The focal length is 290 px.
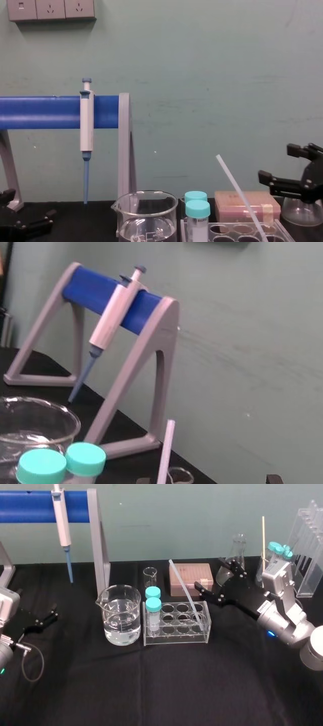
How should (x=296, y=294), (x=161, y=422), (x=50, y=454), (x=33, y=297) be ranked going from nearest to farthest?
(x=50, y=454)
(x=161, y=422)
(x=296, y=294)
(x=33, y=297)

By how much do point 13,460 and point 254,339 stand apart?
2.047 ft

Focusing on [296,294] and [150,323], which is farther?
[296,294]

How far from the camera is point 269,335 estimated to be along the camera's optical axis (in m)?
0.705

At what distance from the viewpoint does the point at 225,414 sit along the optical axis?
77.8cm

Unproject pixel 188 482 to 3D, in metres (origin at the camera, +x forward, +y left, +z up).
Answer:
(0.385, -0.038, -0.166)

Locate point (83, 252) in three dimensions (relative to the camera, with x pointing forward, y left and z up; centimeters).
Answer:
(128.1, 32.5, 46.4)

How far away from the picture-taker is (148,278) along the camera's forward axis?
100.6cm

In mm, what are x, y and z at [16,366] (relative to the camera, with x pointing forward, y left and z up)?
(613, 293, -9)

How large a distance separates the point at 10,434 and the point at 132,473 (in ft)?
0.674

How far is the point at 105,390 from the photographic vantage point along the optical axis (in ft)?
3.741

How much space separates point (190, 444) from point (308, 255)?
0.597m

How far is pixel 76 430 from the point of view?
0.296 m

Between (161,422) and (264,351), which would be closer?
(161,422)

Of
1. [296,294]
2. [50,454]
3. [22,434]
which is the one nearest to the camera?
[50,454]

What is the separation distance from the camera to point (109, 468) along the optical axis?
445mm

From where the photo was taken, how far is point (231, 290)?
0.787 m

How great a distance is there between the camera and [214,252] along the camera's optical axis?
0.828 meters

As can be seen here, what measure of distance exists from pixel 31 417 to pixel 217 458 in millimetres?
589

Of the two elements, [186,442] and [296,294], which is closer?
[296,294]

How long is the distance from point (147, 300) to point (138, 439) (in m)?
0.250

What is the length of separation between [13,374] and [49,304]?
160 mm

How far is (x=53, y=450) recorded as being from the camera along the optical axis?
25.6 centimetres
